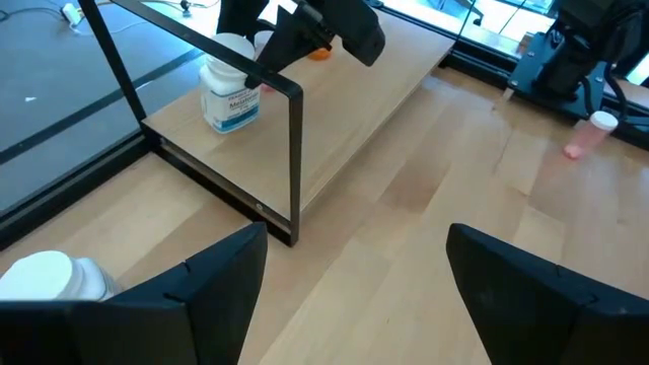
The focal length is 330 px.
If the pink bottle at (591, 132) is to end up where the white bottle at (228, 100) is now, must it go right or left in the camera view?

Left

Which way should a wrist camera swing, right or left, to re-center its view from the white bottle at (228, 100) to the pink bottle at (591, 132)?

Right

